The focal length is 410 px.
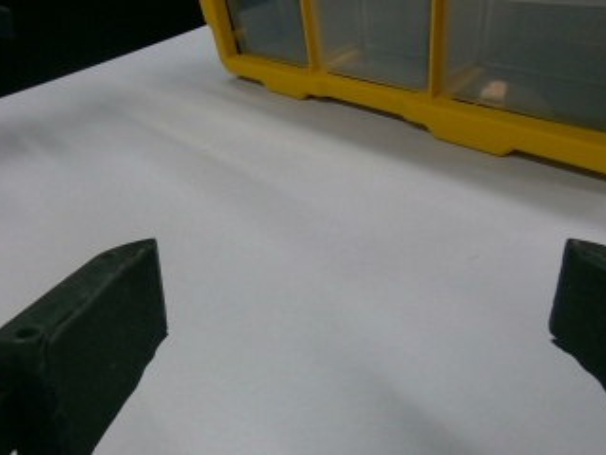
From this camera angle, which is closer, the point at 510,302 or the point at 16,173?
the point at 510,302

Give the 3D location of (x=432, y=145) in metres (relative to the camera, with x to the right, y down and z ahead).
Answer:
(0.091, -0.057, 0.283)

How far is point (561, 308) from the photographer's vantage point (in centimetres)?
8.5

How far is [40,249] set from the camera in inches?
10.44

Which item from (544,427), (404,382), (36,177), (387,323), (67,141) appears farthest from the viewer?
(67,141)

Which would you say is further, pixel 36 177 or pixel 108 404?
pixel 36 177

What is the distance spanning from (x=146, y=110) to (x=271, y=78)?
0.133m

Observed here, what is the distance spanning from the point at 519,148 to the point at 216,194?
0.640ft

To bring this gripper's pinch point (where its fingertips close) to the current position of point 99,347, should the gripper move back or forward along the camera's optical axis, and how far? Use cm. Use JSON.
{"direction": "back", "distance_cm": 4.2}

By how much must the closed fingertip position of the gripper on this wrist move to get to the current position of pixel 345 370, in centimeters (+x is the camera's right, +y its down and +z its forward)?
(0.4, 5.1, 5.2)

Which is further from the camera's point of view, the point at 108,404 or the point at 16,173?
the point at 16,173

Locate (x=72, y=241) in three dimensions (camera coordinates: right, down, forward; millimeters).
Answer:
(-145, 9, 265)

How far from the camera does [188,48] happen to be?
0.588m

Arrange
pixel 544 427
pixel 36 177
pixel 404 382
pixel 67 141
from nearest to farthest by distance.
pixel 544 427
pixel 404 382
pixel 36 177
pixel 67 141

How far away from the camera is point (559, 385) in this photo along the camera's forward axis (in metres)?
0.144

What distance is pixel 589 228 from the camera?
19.9 centimetres

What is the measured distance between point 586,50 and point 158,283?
0.777 feet

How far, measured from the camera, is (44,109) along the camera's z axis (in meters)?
0.477

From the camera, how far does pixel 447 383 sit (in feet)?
0.498

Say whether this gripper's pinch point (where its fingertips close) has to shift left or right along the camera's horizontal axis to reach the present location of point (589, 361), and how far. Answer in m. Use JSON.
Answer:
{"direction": "right", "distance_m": 0.044}

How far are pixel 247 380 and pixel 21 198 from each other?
260 mm

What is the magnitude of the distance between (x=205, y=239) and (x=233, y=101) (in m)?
0.207

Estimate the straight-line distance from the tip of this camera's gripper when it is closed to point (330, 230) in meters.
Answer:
0.120

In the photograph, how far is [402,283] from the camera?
193mm

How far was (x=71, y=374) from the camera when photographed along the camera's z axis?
0.063 m

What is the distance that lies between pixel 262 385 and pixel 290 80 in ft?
0.940

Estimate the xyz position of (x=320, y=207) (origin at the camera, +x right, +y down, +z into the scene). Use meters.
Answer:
(0.011, -0.012, 0.250)
